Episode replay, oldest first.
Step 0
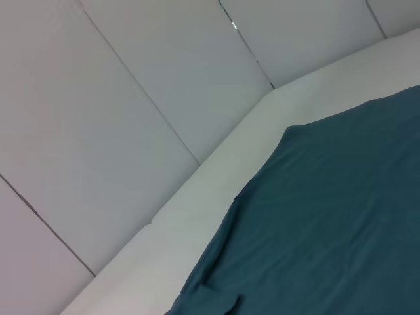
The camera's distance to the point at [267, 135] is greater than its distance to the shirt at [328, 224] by 43 centimeters.
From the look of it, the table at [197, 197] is 85 centimeters from the camera.
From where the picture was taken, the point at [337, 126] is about 69 centimeters away.
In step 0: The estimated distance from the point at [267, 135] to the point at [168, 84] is 31 centimeters.
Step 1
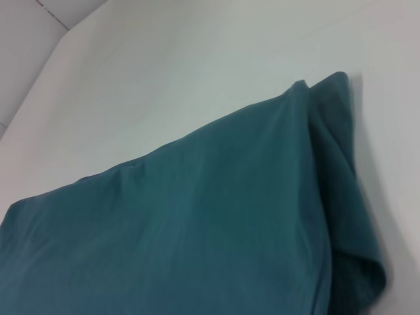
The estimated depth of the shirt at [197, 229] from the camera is 32 centimeters.
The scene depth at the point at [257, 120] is 36 centimeters.
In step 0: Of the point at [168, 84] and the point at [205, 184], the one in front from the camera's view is the point at [205, 184].
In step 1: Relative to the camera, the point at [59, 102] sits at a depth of 83 centimeters.
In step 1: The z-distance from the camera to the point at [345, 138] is 28 centimeters.
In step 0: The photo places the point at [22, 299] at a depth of 79 centimeters.
